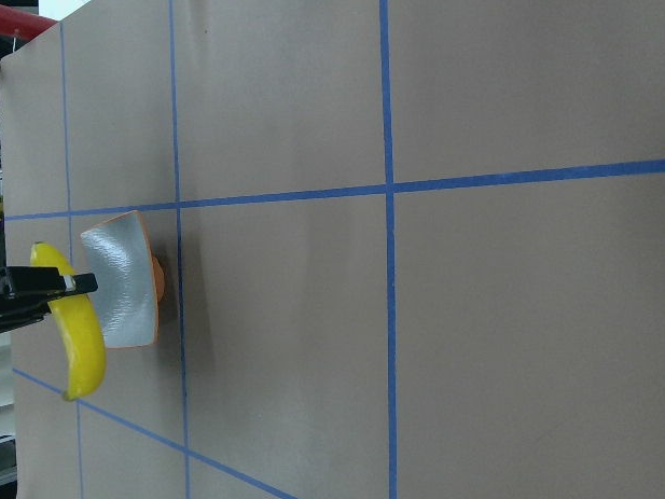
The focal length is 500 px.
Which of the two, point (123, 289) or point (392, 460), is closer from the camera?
point (392, 460)

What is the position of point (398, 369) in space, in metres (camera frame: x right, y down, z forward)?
(0.071, 0.130, 0.541)

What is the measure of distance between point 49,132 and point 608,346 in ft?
3.76

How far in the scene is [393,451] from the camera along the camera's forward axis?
55.2cm

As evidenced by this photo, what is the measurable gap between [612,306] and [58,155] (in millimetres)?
1083

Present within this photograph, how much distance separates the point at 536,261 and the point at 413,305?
13.6cm

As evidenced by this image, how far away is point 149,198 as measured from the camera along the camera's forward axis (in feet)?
2.78

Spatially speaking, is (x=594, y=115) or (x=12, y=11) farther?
(x=12, y=11)

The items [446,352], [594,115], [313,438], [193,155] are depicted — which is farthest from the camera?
[193,155]

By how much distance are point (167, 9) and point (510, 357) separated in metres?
0.72

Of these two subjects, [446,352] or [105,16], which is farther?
[105,16]

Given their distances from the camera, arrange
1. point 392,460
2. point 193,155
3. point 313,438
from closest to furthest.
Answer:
point 392,460, point 313,438, point 193,155

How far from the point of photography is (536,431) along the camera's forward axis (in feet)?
1.48

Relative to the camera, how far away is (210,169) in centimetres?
73.4

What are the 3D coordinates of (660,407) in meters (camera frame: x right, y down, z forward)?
(0.256, 0.124, 0.387)

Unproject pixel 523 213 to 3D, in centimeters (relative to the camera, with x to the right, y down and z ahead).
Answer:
(17.1, -3.2, 44.7)

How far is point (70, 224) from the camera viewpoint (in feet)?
3.46

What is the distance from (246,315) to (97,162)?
1.630 feet

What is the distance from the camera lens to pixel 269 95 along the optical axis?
2.118ft

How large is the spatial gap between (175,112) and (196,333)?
0.35m

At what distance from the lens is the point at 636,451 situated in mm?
399

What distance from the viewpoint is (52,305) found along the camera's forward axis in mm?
607

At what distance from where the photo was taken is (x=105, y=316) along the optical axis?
83.6cm
